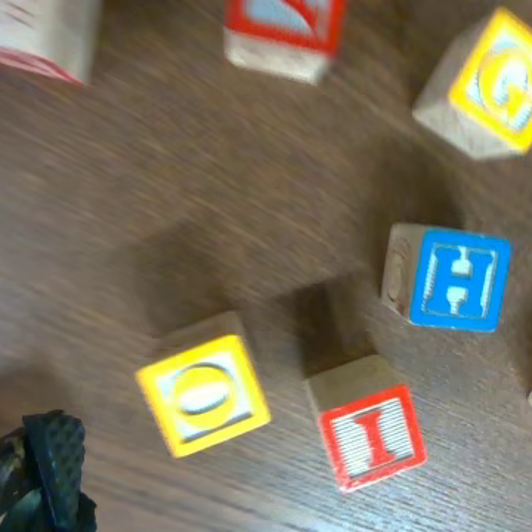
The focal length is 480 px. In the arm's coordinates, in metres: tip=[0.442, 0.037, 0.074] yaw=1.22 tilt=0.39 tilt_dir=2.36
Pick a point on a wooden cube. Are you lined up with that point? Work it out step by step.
Wooden cube: at (497, 86)
Where the gripper would land: (278, 336)
Offset right in the picture ≈ 0.062 m
Offset up in the picture ≈ 0.083 m
Picture right, in the arm's axes = (cos(yaw), sin(yaw)) = (cos(1.22), sin(1.22)) = (0.344, 0.939)
Picture up, in the arm's axes = (-sin(yaw), cos(yaw)) = (-0.939, 0.344)
Move = offset right * picture right + offset up * picture up = 0.062 * (0.344, 0.939) + 0.083 * (-0.939, 0.344) = (-0.057, 0.087) m
New position = tip + move = (0.442, 0.037) + (-0.057, 0.087) = (0.385, 0.124) m
Distance to move = sqrt((-0.057)^2 + 0.087^2) = 0.104 m
Lined up (within 0.02 m)? 0.104 >= 0.02, so no
